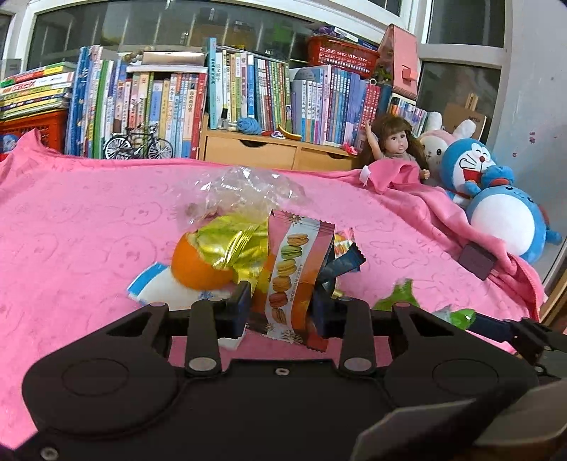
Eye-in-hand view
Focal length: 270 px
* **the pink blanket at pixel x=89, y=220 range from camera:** 29.1 cm.
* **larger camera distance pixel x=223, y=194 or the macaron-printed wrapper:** Pixel x=223, y=194.
